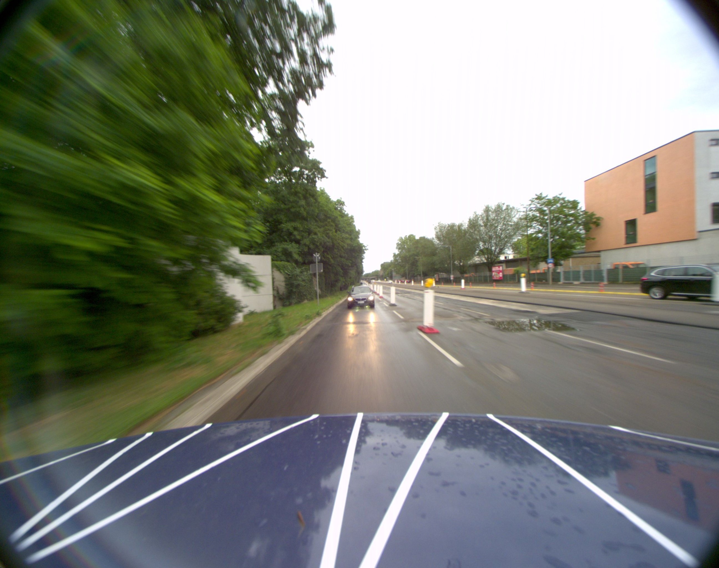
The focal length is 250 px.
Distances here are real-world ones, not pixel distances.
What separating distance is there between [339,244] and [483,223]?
39.2m

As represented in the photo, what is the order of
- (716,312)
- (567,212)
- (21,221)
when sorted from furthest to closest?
(567,212) → (716,312) → (21,221)

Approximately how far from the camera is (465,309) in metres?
14.2

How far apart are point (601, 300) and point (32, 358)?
811 inches

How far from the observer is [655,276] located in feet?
41.0

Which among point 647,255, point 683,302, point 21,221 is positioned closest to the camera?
point 21,221

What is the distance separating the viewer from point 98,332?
4.40 m

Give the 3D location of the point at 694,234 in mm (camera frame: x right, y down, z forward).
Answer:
(31861, -4975, 24144)

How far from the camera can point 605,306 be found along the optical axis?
11.3 m

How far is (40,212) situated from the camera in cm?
295

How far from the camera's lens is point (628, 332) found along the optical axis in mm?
7211

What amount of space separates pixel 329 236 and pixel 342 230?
14.5 feet

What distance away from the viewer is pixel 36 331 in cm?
301

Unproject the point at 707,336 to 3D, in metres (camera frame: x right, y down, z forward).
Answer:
(8.86, 1.27, 6.45)

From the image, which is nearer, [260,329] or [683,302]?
[260,329]

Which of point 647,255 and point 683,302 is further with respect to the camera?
point 647,255

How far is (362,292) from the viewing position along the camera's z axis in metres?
19.4

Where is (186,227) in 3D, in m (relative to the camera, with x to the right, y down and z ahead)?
(-2.62, -0.89, 3.79)

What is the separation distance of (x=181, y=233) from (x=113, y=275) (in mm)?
1846

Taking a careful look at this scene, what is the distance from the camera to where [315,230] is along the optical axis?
2559cm

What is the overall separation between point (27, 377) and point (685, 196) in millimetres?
43268

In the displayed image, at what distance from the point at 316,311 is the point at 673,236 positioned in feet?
121

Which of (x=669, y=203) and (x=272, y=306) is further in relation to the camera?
(x=669, y=203)
